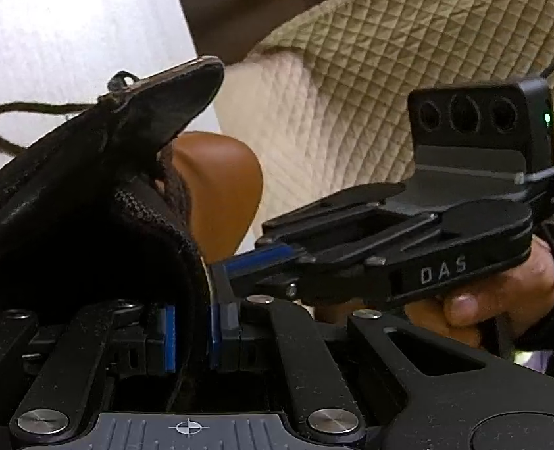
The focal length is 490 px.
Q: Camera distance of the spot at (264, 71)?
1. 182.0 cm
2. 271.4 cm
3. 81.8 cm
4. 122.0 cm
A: 3.
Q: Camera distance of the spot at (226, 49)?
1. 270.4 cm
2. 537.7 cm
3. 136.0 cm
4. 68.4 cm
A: 3.
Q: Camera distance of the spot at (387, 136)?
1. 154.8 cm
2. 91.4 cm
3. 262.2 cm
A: 2.
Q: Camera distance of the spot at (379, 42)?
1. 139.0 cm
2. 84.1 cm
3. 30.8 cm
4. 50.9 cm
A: 2.
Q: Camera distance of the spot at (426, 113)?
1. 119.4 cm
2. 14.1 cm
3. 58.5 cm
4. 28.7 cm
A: 4.
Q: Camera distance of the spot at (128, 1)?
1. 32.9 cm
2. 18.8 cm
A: 1.
